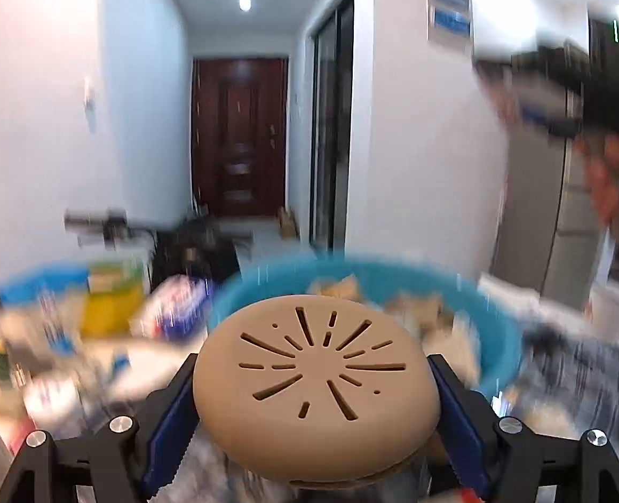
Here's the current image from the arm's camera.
[request] Less than 510 cm between the lens and the point at x=311, y=64? Write 1 for yes and 0 for no.
[reply] 1
[request] Do you think the point at x=353, y=446 or the blue basin seen at x=504, y=337 is closer to the camera?
[reply] The closer one is the point at x=353, y=446.
[request] which one is more distant the point at x=333, y=162 or the point at x=118, y=223
[reply] The point at x=333, y=162 is further away.
